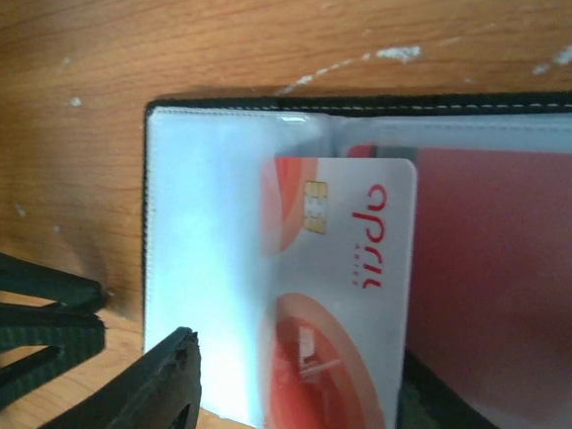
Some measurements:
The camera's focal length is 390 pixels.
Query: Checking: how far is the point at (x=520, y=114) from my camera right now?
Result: Maybe 8.4 cm.
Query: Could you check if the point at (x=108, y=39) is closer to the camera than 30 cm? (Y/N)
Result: Y.
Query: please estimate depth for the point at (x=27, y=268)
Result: Estimated at 14.9 cm.
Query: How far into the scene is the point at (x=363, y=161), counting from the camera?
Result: It's 8.5 cm away.
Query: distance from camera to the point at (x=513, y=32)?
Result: That's 8.4 cm.
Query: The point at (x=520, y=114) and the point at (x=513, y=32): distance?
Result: They're about 1.8 cm apart.
